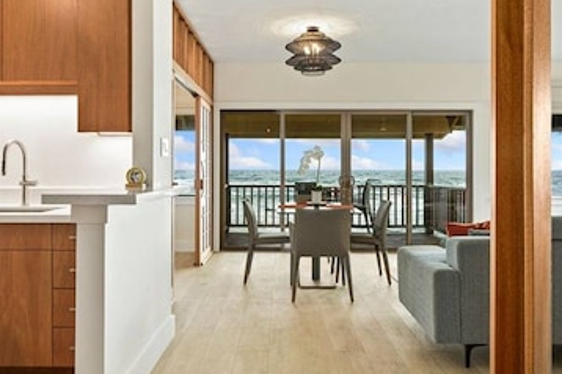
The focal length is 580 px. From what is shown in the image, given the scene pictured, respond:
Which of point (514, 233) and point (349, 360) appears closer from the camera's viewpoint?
point (514, 233)

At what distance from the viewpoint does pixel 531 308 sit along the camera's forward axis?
0.92 m

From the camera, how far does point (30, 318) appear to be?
121 inches

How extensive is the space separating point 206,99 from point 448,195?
3.74 metres

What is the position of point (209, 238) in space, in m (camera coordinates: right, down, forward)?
(-0.96, 0.68, 7.80)

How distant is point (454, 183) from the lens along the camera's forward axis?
8.32m

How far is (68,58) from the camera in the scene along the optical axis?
11.2 feet

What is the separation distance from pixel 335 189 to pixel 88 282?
5.97m

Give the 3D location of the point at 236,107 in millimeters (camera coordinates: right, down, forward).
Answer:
(-618, -1096, 7986)

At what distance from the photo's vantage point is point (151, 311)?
3356 mm

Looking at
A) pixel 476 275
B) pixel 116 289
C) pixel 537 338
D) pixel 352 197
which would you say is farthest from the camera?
pixel 352 197

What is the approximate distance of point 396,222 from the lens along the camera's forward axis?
8.60 m

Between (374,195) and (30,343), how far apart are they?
6.11 metres

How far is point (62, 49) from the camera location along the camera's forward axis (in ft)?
11.2

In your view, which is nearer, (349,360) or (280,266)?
(349,360)

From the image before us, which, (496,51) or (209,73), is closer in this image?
(496,51)

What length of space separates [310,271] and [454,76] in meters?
3.57

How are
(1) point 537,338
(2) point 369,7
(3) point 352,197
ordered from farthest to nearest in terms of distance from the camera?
(3) point 352,197, (2) point 369,7, (1) point 537,338

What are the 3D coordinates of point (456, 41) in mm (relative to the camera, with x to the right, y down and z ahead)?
(2041, -1695, 6759)

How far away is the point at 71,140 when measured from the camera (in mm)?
3772

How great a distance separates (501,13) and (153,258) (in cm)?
272

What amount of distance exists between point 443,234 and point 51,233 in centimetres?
655

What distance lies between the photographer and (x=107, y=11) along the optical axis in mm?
3383
